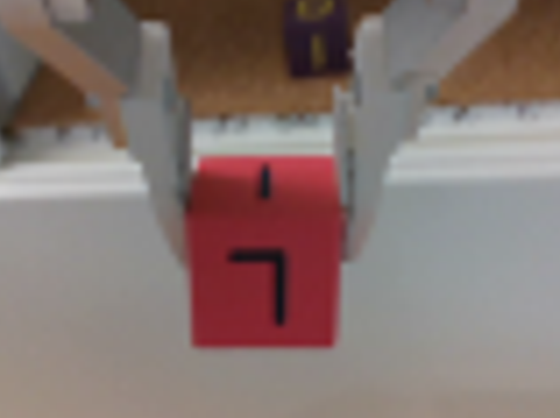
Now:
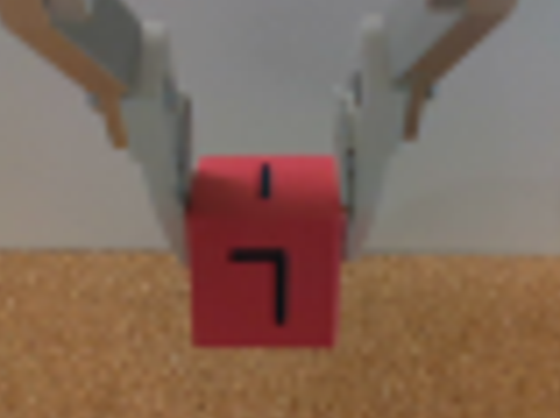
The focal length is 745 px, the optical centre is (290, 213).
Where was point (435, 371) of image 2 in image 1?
out of view
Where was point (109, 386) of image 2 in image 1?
out of view
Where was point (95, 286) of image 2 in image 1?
out of view
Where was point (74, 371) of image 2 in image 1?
out of view
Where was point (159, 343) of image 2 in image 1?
out of view
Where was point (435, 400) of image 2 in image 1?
out of view
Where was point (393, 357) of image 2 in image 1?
out of view
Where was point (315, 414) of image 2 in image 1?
out of view
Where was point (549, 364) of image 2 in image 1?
out of view
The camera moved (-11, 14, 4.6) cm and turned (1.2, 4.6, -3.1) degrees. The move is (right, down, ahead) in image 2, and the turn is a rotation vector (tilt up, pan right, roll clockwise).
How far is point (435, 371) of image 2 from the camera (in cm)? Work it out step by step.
Match in image 1: out of view, so can't triangulate
Depth by eye ≈ 39.7 cm
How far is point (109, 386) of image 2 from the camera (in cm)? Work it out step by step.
Match in image 1: out of view, so can't triangulate
Depth by eye ≈ 38.9 cm
